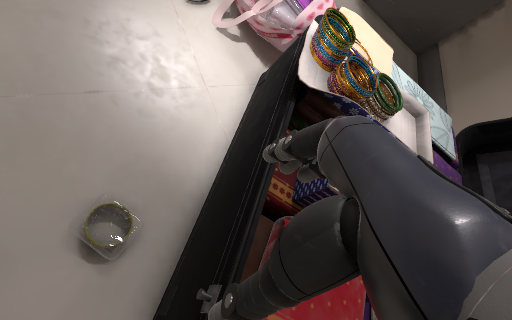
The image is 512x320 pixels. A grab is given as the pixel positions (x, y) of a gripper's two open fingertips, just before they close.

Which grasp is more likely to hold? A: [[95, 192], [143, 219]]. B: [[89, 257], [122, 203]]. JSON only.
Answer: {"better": "B", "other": "slips"}

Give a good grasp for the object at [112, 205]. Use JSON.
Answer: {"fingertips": [[81, 211], [132, 242]]}

